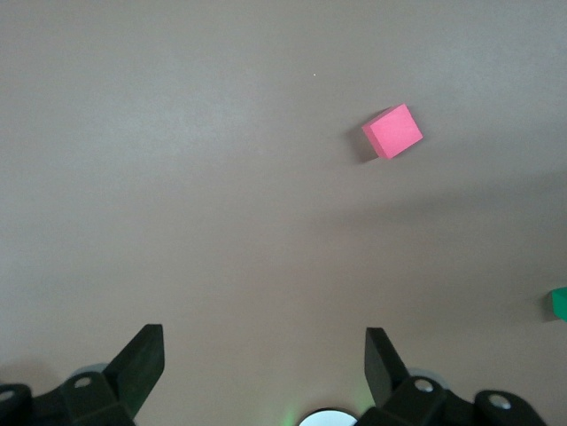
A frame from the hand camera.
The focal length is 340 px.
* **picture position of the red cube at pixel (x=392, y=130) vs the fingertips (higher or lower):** higher
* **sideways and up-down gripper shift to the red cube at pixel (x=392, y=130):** right 0.17 metres, up 0.16 metres
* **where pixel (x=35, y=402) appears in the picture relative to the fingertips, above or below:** below
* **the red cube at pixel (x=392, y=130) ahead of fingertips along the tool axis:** 0.36 metres
